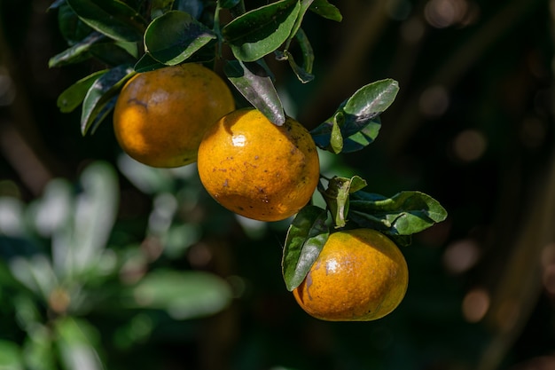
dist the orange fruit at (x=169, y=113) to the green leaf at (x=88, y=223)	514 millimeters
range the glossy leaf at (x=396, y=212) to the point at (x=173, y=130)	125 millimeters
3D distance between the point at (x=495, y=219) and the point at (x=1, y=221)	551 millimeters
